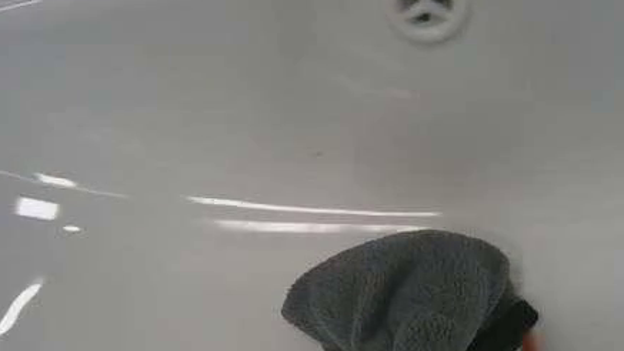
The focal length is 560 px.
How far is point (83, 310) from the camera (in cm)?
28.1
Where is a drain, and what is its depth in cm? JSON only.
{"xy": [424, 14], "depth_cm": 20.9}
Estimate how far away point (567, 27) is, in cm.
20.1
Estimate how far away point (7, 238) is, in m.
0.283
